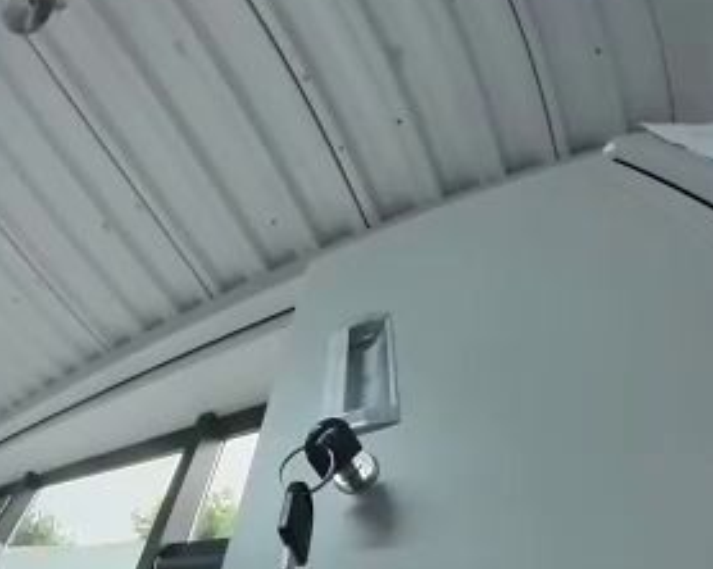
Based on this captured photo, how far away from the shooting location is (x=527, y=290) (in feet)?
0.732

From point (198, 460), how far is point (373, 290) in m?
1.395

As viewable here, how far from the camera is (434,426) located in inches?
6.44

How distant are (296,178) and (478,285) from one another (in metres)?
1.316

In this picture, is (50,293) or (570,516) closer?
(570,516)

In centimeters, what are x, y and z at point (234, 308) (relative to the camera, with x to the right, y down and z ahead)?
(-46.6, 8.1, 146.1)

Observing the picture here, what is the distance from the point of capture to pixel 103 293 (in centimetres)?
162.4

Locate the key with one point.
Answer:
(291, 524)

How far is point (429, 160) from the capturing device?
143.9cm

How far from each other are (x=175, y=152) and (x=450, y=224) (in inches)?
52.95

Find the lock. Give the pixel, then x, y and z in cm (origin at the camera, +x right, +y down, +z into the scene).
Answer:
[360,457], at (0.3, 7.2, 15.3)

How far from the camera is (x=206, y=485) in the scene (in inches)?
50.41

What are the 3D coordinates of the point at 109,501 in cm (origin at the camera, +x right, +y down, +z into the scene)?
(-119.9, 99.7, 142.6)

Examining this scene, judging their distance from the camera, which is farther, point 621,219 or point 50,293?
point 50,293

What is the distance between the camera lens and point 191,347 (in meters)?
1.531

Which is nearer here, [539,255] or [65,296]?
[539,255]

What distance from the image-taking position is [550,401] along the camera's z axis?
0.152 m

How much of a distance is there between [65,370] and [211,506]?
136.1 centimetres

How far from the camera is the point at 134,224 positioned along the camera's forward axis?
58.94 inches
